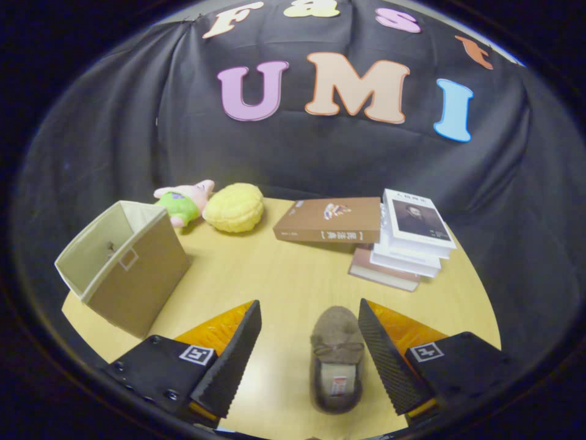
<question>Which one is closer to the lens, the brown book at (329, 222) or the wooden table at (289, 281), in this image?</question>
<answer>the wooden table</answer>
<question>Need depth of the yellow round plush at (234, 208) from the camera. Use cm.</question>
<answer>approx. 50.0 cm</answer>
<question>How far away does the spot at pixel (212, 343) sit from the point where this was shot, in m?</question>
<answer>approx. 0.078 m</answer>
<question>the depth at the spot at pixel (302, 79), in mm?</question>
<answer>approx. 556 mm</answer>
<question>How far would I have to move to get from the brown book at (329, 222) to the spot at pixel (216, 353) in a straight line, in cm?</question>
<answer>approx. 42.7 cm</answer>
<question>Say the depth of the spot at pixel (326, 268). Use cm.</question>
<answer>approx. 43.7 cm</answer>
